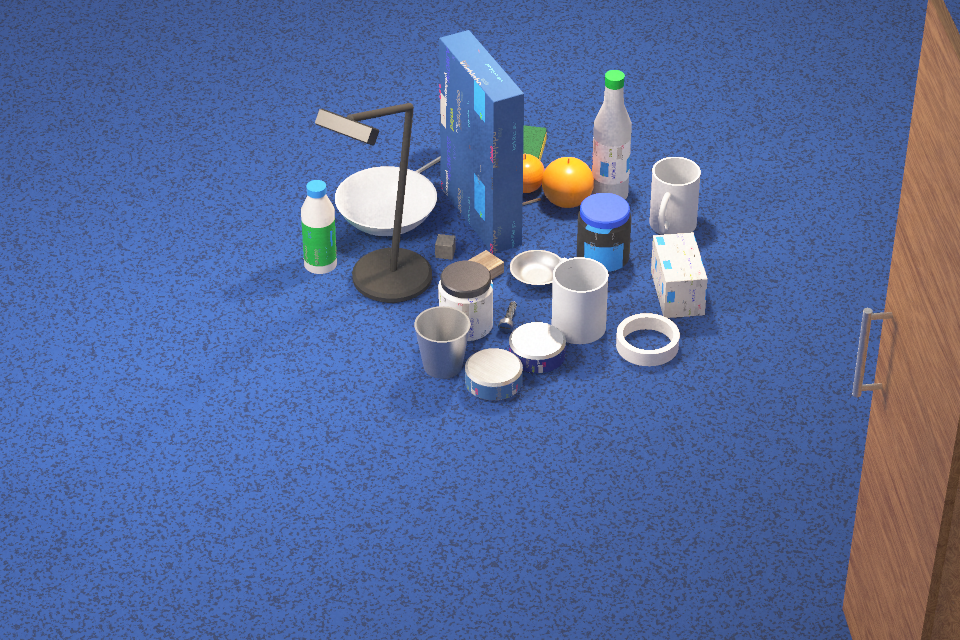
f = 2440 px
Along the camera's viewing axis, the bottle at column 612, row 140 is 3.85 meters out.
In this image, the depth of the mug at column 674, row 196 is roughly 3.82 meters.
The z-distance from the camera to the bowl at column 534, row 267 is 3.80 meters.
The camera is separated from point column 565, row 190 by 3.88 meters.
